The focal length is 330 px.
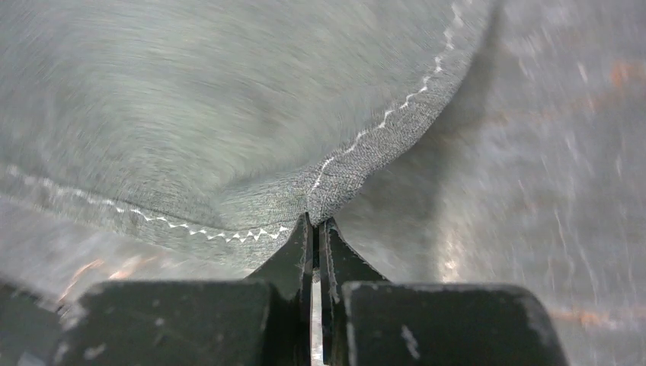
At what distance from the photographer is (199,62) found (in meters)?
0.28

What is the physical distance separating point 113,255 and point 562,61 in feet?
1.27

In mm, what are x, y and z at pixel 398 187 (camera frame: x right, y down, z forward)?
(54, 3, 230)

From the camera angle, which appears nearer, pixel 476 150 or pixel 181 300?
pixel 181 300

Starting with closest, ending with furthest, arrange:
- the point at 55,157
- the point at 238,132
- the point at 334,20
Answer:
the point at 334,20
the point at 238,132
the point at 55,157

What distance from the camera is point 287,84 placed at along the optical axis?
0.832ft

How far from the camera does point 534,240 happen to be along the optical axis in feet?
0.67

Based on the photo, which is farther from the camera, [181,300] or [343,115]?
[343,115]

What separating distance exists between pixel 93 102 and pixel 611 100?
1.295ft

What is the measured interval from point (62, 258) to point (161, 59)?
0.22 m

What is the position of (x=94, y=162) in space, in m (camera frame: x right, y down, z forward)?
(-0.198, -0.019, 0.286)

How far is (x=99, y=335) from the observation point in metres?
0.03

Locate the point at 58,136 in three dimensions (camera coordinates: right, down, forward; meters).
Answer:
(-0.241, -0.044, 0.299)

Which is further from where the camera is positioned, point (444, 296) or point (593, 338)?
point (593, 338)

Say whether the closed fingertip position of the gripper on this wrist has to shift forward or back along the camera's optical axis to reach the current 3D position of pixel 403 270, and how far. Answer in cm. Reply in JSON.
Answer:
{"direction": "forward", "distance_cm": 7.8}

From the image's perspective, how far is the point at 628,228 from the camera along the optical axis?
0.19m

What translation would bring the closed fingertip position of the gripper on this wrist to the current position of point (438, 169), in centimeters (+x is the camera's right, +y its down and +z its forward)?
(8.1, -2.7, 7.3)

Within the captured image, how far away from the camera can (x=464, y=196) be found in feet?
0.71

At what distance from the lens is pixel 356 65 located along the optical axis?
23.9 cm

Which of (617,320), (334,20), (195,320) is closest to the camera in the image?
(195,320)

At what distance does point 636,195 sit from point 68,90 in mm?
444

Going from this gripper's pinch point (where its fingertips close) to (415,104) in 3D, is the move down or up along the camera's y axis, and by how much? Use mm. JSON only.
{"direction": "up", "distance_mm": 72}

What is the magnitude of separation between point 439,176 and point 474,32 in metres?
0.10

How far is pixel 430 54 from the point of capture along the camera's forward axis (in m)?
0.22

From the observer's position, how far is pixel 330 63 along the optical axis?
24.4cm

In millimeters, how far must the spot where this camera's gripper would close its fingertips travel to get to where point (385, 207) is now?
95
